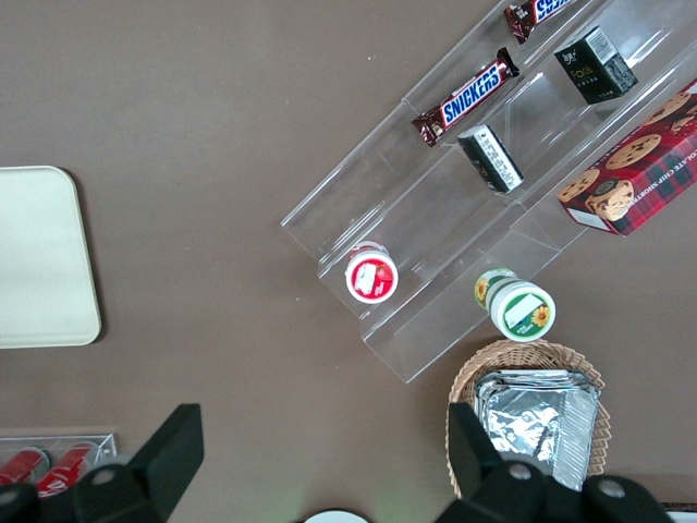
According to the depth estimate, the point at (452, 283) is 539 mm from the camera.
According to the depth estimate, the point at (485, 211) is 597 mm from the camera.
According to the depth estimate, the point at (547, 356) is 619 mm from the camera.
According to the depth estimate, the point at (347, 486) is 696 mm from the camera.
